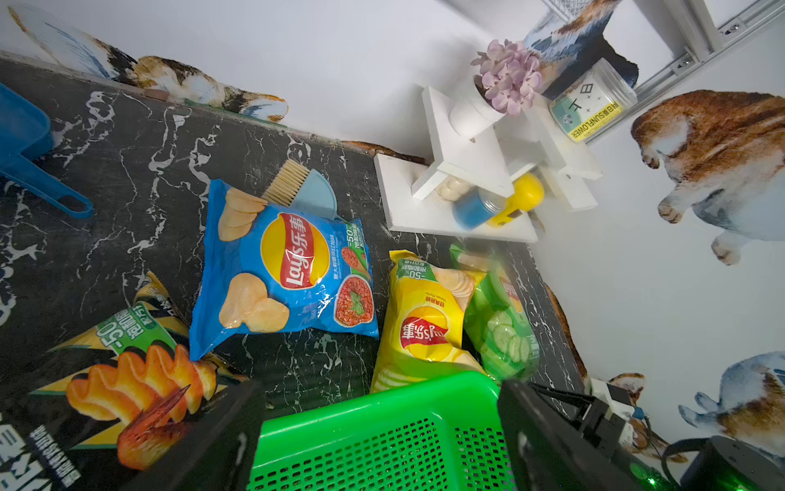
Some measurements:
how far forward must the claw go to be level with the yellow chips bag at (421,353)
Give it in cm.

18.0

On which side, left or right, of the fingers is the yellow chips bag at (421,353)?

right

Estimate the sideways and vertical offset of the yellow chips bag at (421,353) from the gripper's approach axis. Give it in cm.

right: 4.6, down: 18.2

